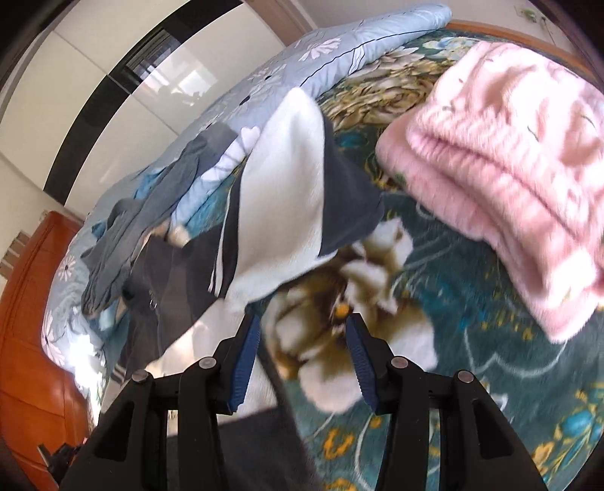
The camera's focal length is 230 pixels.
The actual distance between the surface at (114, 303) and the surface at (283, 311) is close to 51.7 cm.
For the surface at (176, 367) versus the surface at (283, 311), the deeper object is the surface at (176, 367).
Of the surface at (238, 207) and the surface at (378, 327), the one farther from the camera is the surface at (238, 207).
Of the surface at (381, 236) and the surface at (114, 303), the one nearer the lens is the surface at (381, 236).
